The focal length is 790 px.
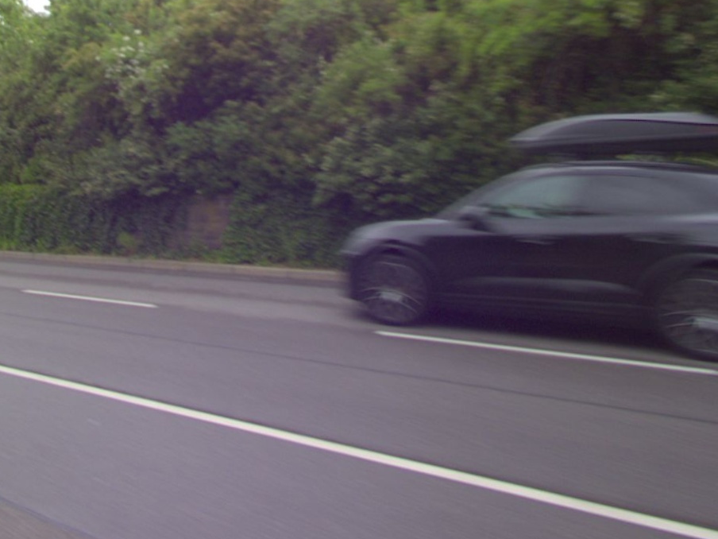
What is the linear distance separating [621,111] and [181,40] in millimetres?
7822

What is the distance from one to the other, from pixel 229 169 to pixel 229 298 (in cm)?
429

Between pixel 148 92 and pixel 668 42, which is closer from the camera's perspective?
pixel 668 42

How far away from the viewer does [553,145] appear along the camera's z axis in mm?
11293

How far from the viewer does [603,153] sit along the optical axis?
11196 mm

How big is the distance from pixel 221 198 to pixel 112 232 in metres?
2.82

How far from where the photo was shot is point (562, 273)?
7689 mm

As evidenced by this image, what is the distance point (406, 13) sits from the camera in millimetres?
13435

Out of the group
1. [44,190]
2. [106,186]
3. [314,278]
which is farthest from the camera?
[44,190]

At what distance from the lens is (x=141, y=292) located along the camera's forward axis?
11535mm

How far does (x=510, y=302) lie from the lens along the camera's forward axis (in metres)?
8.07

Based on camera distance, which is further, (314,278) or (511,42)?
(314,278)

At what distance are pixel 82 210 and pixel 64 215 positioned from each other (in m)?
0.54

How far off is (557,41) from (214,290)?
235 inches

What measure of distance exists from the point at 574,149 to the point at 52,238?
10.8 meters

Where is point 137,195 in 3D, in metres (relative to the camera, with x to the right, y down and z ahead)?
(-4.39, -1.41, 15.31)

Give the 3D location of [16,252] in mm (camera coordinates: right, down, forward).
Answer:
(-7669, -304, 16854)

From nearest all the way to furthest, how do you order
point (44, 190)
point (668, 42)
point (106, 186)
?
point (668, 42) < point (106, 186) < point (44, 190)

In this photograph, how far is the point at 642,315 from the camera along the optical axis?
747 cm

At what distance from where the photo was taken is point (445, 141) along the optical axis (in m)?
11.9

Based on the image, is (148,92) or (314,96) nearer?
(314,96)

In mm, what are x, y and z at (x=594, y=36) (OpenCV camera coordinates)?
(3192, -3159, 11585)

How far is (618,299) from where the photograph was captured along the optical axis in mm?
7546
